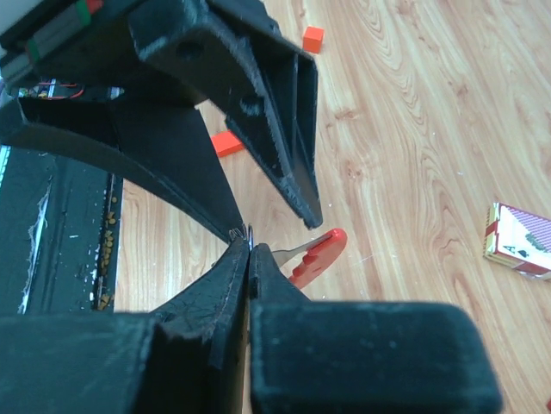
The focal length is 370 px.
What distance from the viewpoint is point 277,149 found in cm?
14.1

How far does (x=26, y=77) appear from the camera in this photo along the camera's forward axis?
0.386 ft

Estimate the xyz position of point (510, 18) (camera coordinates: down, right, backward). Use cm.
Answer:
(-31.3, 39.2, -61.8)

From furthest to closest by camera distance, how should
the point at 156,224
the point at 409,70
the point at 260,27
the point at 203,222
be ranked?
the point at 409,70
the point at 156,224
the point at 203,222
the point at 260,27

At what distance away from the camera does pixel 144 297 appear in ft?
1.20

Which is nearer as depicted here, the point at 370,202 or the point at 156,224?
the point at 156,224

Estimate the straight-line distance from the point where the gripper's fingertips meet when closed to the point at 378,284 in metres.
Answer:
0.28

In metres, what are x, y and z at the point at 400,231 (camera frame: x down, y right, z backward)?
(0.028, 0.142, -0.422)

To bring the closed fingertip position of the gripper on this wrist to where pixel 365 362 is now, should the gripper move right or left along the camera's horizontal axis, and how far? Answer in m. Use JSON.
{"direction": "right", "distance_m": 0.017}

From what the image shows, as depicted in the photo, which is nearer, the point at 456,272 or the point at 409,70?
the point at 456,272

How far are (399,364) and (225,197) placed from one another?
0.17 metres

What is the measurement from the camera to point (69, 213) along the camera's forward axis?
40.1cm

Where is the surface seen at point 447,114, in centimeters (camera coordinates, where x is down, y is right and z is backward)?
(-12.7, 23.5, -51.0)

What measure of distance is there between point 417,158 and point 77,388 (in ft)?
1.61

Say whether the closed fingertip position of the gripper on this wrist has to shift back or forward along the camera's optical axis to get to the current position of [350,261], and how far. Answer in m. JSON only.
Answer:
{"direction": "forward", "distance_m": 0.252}

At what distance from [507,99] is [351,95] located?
226 millimetres

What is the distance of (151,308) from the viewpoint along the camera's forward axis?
0.36 metres

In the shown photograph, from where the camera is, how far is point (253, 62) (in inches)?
4.71

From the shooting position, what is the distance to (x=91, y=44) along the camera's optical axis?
104mm

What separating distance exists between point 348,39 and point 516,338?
0.45m

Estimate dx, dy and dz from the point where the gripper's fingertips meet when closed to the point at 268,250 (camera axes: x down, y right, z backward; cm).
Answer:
(-0.2, 0.7, 1.8)

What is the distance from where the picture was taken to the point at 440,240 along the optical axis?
0.42 metres

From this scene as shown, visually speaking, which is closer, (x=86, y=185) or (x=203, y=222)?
(x=203, y=222)

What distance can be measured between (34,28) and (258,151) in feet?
0.26

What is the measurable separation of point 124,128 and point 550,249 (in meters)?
0.45

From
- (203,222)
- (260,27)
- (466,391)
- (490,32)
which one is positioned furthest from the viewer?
(490,32)

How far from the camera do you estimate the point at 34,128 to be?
0.12 m
